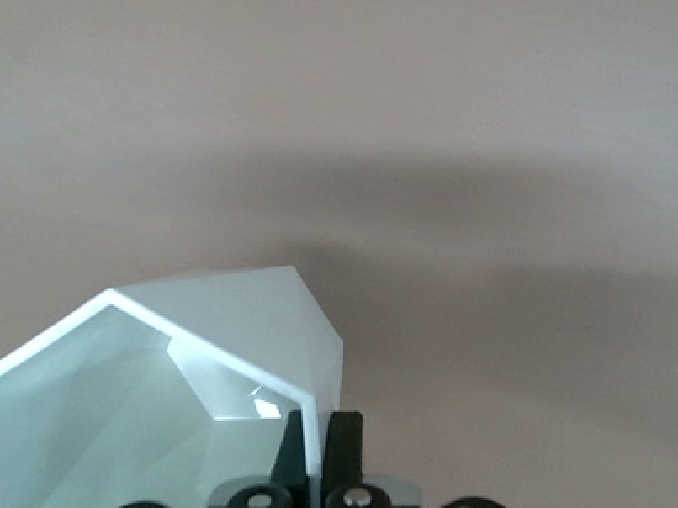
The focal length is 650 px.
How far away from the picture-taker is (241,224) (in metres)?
0.35

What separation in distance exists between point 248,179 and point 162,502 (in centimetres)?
18.8

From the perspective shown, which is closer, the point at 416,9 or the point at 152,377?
the point at 152,377

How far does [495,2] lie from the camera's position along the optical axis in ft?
0.95

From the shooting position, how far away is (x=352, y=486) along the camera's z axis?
123 mm

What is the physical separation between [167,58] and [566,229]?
0.738 ft

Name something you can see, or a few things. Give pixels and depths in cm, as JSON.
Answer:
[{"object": "cup", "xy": [111, 409], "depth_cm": 20.0}]

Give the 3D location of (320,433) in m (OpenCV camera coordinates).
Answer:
(-0.004, 0.038, 0.142)

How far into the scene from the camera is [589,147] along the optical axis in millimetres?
285

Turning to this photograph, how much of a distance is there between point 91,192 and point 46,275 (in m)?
0.06

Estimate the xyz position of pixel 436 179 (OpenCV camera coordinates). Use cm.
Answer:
(4.7, -3.6, 30.9)

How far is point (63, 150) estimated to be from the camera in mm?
378

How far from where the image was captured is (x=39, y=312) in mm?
398

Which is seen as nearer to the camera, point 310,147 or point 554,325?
point 554,325

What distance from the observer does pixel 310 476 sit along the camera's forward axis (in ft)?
0.44

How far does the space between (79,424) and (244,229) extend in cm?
17.2

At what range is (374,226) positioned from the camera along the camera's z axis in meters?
0.32

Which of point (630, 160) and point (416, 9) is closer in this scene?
point (630, 160)
